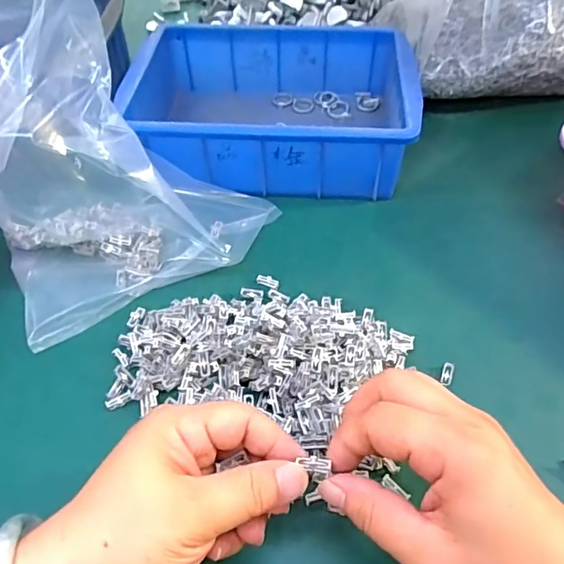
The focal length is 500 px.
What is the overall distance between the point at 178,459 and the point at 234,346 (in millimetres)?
110

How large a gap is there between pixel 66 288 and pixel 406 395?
0.261 m

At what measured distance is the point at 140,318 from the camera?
34.5 cm

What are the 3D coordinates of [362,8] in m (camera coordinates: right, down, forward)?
(0.093, -0.314, 0.573)

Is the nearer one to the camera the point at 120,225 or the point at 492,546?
the point at 492,546

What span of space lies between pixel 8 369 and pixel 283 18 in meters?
0.482

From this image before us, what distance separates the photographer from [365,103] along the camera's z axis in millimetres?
505

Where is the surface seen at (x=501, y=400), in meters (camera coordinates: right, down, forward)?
(0.138, 0.075, 0.313)

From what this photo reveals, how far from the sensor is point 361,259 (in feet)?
1.252

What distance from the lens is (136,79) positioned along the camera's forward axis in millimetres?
423

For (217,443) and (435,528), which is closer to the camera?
(435,528)

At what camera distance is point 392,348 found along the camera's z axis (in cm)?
32.2

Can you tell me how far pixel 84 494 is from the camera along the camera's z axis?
20.6 cm

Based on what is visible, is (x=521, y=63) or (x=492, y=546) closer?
(x=492, y=546)

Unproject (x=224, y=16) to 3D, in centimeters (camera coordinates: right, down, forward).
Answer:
(-7.1, -32.4, 60.9)

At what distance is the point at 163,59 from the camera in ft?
1.581

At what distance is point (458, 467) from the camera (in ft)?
0.629

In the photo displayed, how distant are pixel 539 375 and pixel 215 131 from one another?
11.30 inches

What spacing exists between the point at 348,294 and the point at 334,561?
0.172 m

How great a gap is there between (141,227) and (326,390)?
203 mm

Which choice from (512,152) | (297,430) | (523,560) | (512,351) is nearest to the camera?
(523,560)

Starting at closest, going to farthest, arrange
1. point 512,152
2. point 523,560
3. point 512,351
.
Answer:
point 523,560
point 512,351
point 512,152

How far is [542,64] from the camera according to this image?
0.466m
